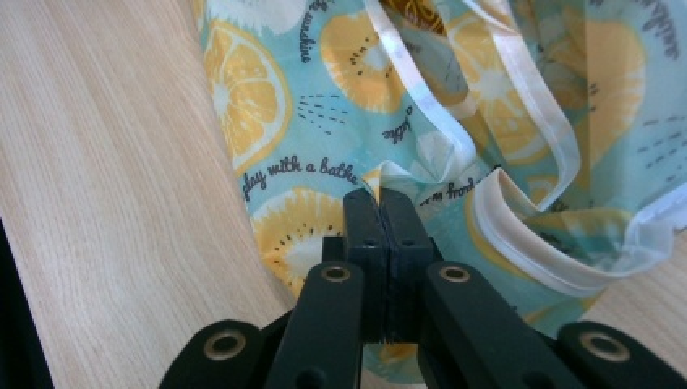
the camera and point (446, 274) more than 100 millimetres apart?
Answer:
no
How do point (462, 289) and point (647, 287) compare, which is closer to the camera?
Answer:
point (462, 289)
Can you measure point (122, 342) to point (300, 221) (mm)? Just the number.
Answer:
78
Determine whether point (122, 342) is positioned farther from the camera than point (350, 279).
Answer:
yes
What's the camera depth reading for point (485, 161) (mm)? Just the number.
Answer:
124
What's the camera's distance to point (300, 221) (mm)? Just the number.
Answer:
111
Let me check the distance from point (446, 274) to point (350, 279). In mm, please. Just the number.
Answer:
20
